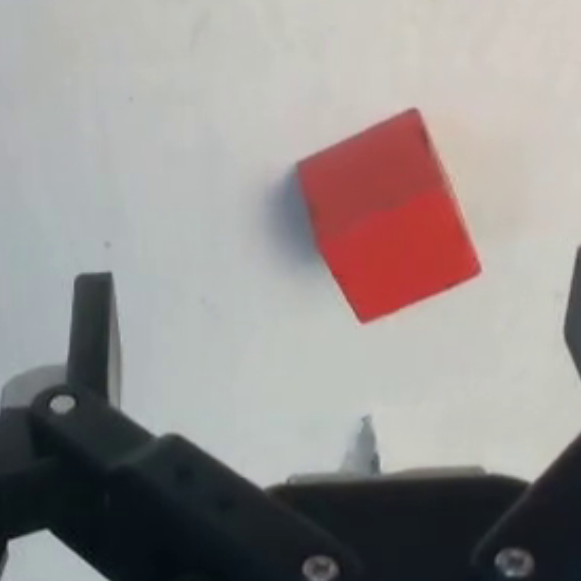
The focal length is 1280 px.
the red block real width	51mm
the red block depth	460mm
